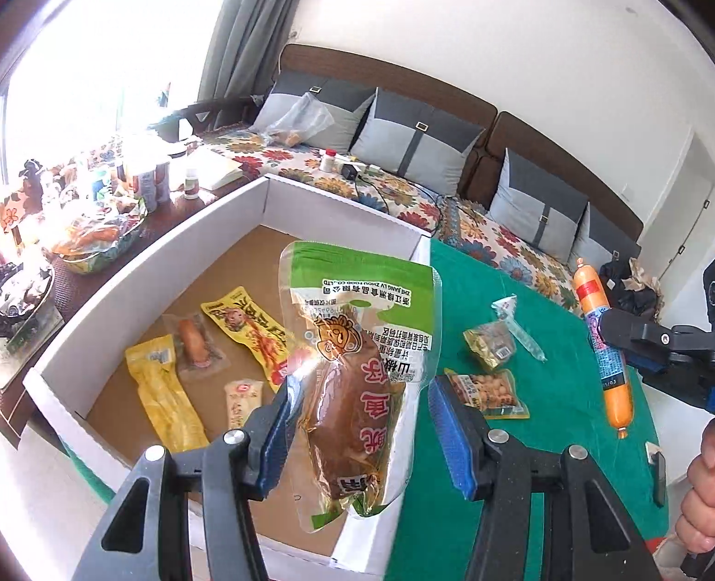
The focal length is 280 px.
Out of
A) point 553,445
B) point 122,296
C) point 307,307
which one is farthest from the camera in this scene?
point 553,445

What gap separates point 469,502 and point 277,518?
0.218 meters

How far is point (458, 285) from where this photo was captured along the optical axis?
1.883ft

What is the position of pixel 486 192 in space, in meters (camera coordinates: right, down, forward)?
(0.679, -0.532, 1.334)

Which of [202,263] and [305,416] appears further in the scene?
[202,263]

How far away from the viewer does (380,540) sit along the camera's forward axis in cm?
13.2

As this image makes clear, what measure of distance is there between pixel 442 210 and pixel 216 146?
1.017 meters

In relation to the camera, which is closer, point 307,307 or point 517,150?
point 307,307

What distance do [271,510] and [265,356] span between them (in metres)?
0.177

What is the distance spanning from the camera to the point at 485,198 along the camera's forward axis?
4.416 feet

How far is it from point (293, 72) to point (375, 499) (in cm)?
173.6

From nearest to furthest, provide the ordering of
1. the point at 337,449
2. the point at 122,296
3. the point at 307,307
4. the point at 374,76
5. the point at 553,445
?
the point at 337,449
the point at 307,307
the point at 122,296
the point at 553,445
the point at 374,76

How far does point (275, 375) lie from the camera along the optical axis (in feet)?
0.996

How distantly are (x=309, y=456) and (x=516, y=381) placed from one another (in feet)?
1.455

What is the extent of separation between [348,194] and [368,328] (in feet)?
2.953

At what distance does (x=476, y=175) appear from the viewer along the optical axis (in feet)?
4.379

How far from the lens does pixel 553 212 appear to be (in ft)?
3.858

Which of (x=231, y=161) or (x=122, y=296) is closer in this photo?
(x=122, y=296)

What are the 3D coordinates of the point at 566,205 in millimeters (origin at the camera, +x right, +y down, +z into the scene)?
(1112, -480, 1169)

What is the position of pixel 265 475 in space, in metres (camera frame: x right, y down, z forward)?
(-0.025, 0.049, 0.061)

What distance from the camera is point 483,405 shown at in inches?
13.21

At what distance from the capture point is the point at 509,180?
3.949ft

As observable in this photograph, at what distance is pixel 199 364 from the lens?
0.287m
